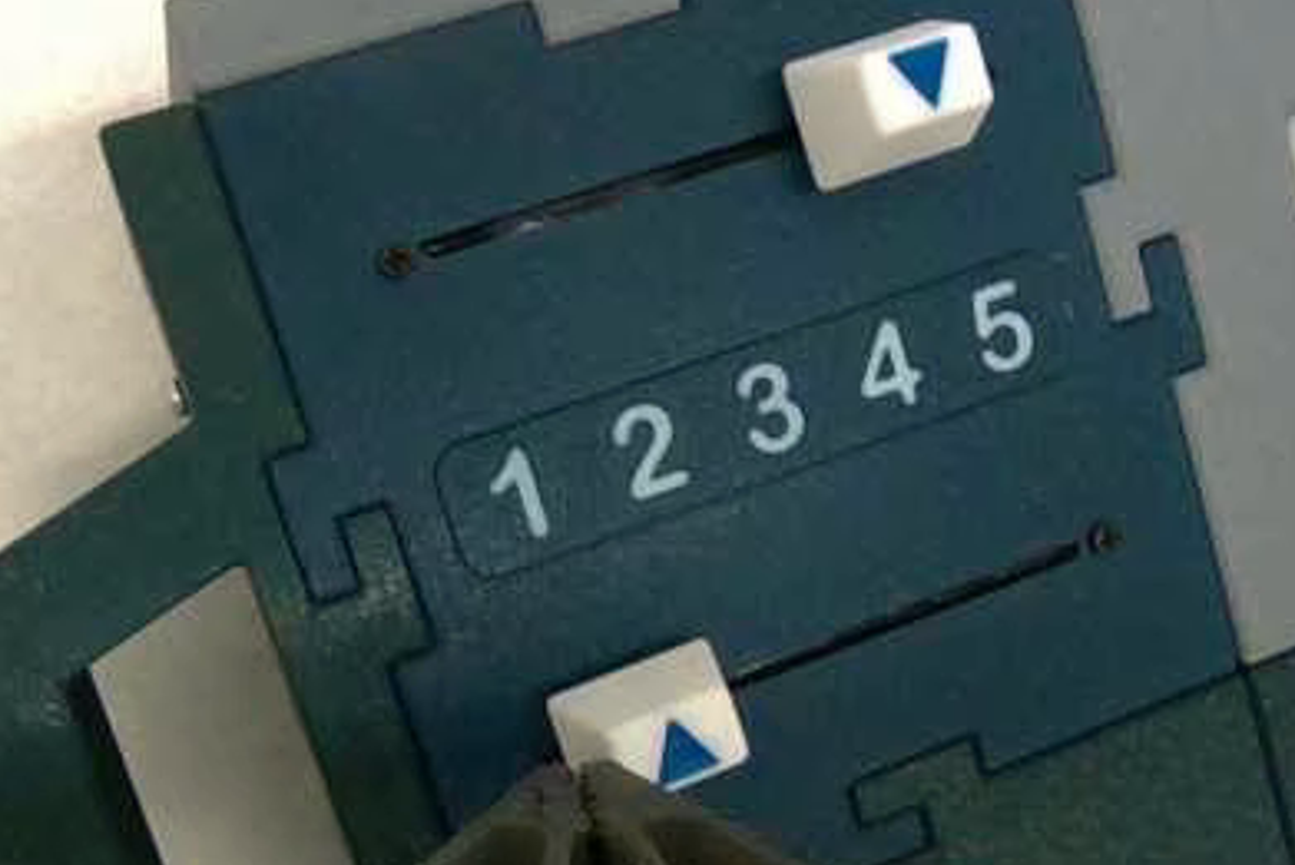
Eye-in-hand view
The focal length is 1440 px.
Before I go further, how long is the twin top slider at (x=885, y=104) in cm? No need to be exact. Tell me briefly.
close to 2 centimeters
In this picture, how far from the camera is the bottom slider at (x=650, y=727) in cm? No need to be exact. Tell me briefly.
15 centimeters, roughly.
Distance, the twin top slider at (x=885, y=104) to the bottom slider at (x=650, y=727) in cm? No need to be exact. Tell me briefly.
It's about 7 centimeters.
What's the distance from my viewpoint to the twin top slider at (x=885, y=104) in cm? No need to be exact. Tell me briefly.
Maybe 15 centimeters.
